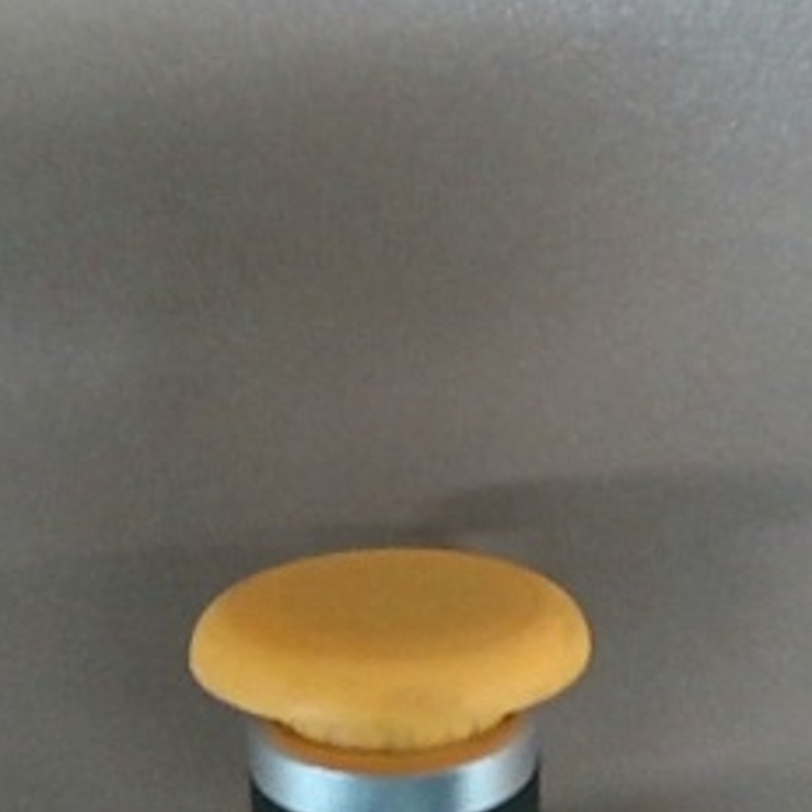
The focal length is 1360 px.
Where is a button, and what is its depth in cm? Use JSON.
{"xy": [379, 649], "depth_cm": 13.9}
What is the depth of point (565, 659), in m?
0.143
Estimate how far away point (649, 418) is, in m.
0.167
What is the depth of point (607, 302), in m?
0.162
